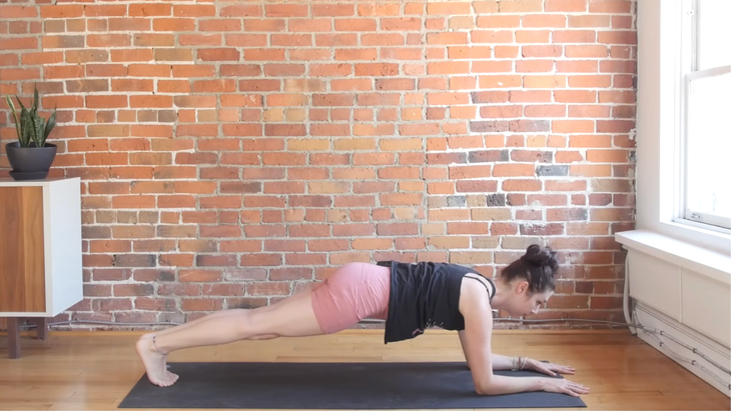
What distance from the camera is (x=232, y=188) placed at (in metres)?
4.24

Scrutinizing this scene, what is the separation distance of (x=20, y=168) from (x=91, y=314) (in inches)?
40.3

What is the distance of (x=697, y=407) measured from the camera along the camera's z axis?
3.04 metres

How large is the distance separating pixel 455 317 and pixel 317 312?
2.03ft

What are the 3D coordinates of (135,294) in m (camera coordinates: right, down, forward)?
(-1.44, 0.56, 4.29)

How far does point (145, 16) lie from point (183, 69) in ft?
1.29

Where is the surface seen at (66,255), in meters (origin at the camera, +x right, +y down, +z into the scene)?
(-1.73, 0.29, 3.97)

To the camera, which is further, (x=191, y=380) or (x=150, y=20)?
(x=150, y=20)

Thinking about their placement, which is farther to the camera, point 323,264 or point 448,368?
point 323,264

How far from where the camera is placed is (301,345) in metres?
4.03

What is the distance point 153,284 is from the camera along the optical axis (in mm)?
4285

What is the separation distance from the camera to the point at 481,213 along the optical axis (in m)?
4.25

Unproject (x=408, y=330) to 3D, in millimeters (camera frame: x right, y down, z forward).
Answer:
(193, 568, 3105)

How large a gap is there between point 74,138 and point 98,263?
0.79 m

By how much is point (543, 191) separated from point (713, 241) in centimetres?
106

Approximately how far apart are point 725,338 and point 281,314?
2.02 meters

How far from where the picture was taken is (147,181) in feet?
13.9

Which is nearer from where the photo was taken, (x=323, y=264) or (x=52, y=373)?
(x=52, y=373)

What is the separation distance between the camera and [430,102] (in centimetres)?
420

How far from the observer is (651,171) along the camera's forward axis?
404 cm

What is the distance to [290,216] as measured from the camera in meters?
4.25
